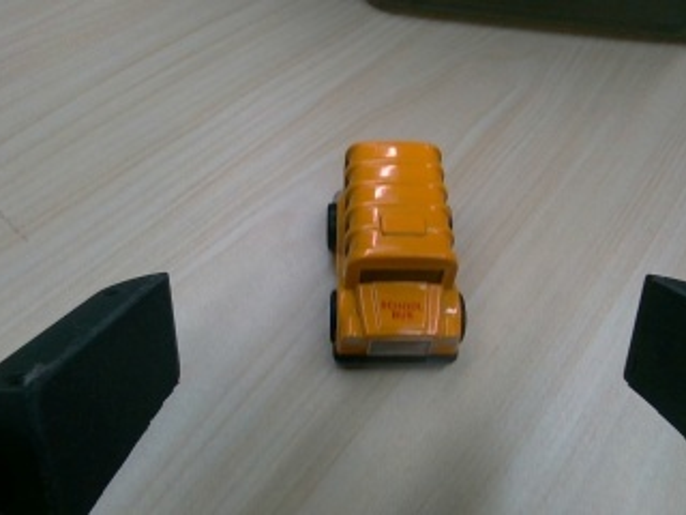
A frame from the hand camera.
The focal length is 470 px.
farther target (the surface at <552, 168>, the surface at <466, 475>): the surface at <552, 168>
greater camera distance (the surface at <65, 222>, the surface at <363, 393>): the surface at <65, 222>
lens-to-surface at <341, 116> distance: 19.9 cm
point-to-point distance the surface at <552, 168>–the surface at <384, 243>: 10.1 cm
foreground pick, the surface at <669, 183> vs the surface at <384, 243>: the surface at <384, 243>
